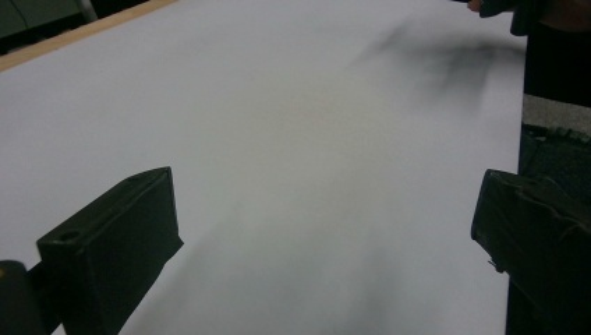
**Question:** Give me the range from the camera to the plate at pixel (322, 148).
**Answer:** not visible

**Question:** From where the camera sits, does the spot at pixel (4, 198) lie nearer than the spot at pixel (152, 250)?
**Answer:** no

**Question:** From this vantage point, how far off is the bare white sheet at pixel (293, 152)?
**Answer:** approx. 24.4 centimeters

**Question:** Quick one: depth of the spot at pixel (39, 204)?
**Answer:** approx. 20.7 centimeters

